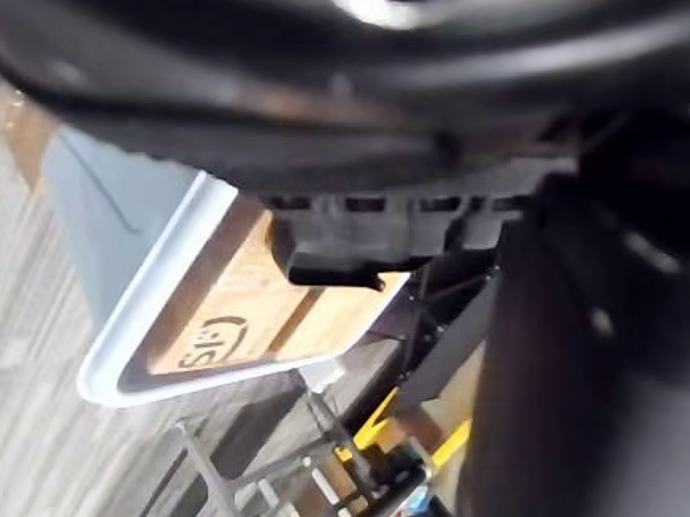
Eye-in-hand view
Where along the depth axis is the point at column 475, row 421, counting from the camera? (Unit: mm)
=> 66
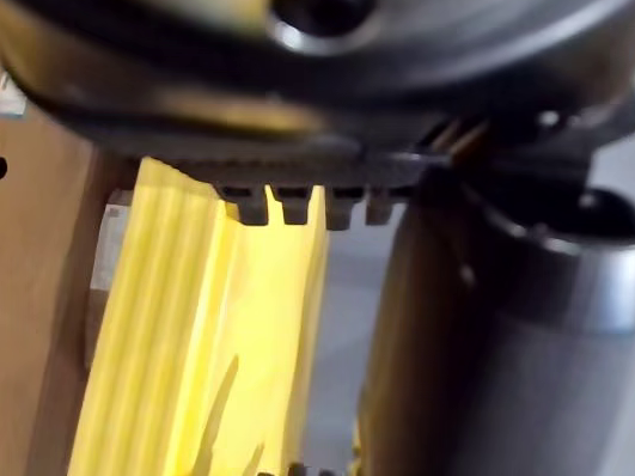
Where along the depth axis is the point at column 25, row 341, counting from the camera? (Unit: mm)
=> 395
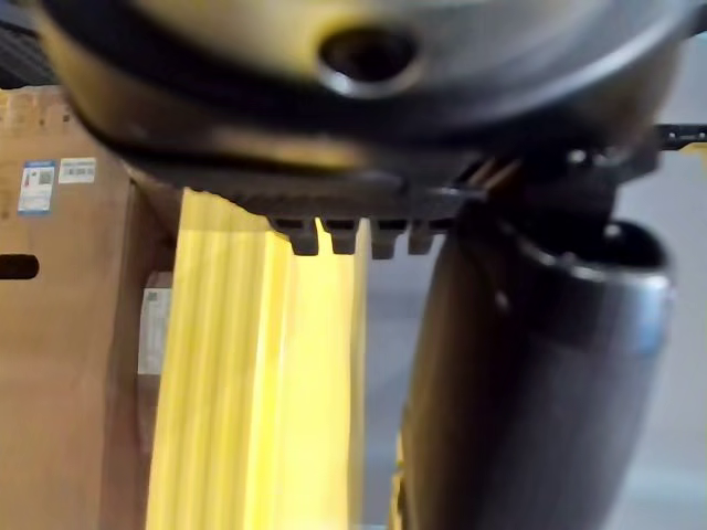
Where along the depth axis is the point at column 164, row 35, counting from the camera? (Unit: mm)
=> 37
